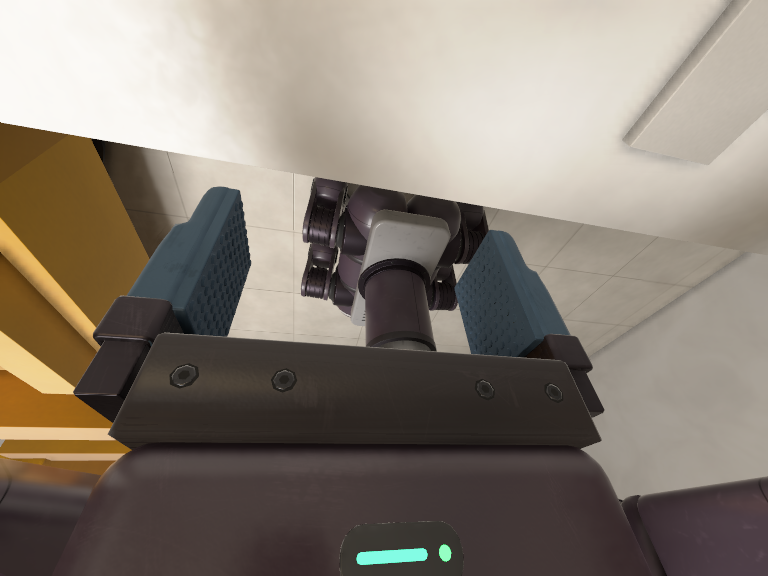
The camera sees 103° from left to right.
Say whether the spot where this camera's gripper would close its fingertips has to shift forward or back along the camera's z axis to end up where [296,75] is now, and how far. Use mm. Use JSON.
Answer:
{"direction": "forward", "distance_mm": 228}

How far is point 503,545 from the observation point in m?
0.050

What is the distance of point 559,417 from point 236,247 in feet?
0.355

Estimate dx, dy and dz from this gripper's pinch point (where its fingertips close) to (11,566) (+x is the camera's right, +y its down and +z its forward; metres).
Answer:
(-0.208, 0.178, 0.048)

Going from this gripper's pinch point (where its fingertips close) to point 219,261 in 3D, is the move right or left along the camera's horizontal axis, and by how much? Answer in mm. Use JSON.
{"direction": "left", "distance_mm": 43}

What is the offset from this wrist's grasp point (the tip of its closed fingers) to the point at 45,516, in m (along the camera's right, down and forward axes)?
(-0.204, 0.160, 0.062)

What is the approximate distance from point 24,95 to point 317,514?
580mm

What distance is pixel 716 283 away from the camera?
1793 millimetres

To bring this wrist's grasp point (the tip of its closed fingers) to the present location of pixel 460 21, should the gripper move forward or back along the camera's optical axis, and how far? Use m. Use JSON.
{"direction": "forward", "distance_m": 0.198}

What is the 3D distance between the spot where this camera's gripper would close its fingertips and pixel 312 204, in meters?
0.679

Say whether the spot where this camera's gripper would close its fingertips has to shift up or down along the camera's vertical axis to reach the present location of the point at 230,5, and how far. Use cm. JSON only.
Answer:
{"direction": "up", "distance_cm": 26.8}

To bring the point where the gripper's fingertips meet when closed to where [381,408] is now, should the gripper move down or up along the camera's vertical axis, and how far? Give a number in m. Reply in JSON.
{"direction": "down", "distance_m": 0.041}

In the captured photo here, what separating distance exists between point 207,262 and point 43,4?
1.487 feet

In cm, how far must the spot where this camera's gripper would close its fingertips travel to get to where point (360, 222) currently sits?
62.2

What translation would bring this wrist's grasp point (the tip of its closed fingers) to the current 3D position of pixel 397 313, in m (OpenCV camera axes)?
(0.037, 0.073, 0.546)

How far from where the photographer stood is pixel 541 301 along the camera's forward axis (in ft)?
0.334

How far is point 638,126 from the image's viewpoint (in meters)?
0.411

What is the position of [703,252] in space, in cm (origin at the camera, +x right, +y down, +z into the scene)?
(173.6, -19.3, 166.9)

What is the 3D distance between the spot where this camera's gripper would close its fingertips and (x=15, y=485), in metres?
0.271

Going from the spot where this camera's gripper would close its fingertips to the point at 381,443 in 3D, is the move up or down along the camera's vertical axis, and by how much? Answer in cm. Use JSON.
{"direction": "down", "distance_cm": 4.8}
